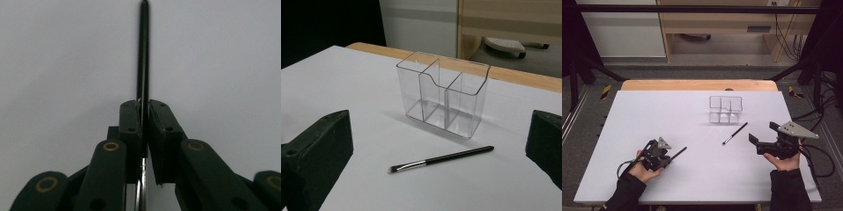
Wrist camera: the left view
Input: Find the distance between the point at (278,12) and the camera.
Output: 13.8cm
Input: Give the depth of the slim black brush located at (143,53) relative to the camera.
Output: 12.3cm
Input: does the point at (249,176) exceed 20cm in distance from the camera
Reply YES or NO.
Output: NO
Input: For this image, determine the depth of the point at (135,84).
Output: 11.9cm
